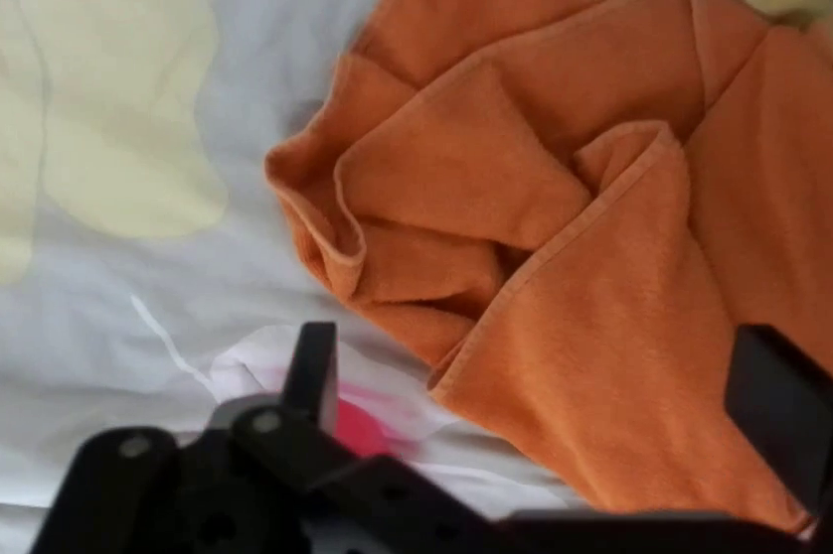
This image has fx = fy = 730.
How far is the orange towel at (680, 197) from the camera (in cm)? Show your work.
True span ≈ 27.8 cm
Endpoints: (510, 440), (798, 31)
Span in the image = sqrt((798 - 510)^2 + (440 - 31)^2) = 500 px
Depth = focal length * true span / span in the image = 730 * 27.8 / 500 = 40.6 cm
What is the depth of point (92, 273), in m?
0.449
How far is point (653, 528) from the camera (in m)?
0.094
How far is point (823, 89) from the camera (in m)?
0.367
